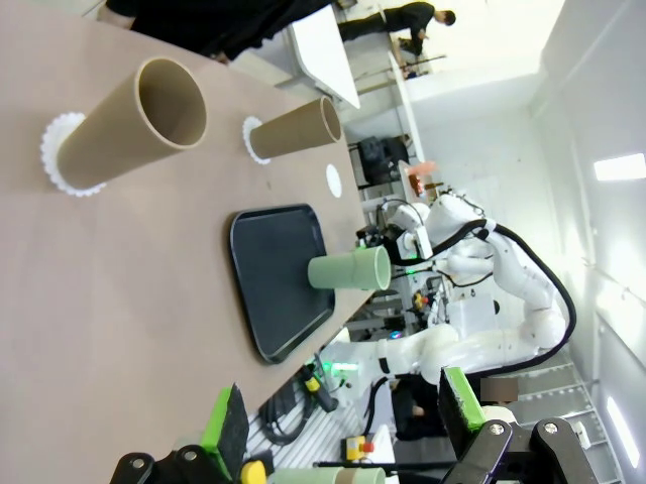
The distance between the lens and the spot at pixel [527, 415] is 340.7 cm.
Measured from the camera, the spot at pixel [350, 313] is 96.5 cm away.
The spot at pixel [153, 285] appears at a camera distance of 40.8 cm.
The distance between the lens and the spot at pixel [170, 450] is 36.8 cm.
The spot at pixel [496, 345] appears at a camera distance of 90.0 cm.
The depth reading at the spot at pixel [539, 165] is 416.3 cm.
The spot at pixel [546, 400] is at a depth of 348.3 cm.
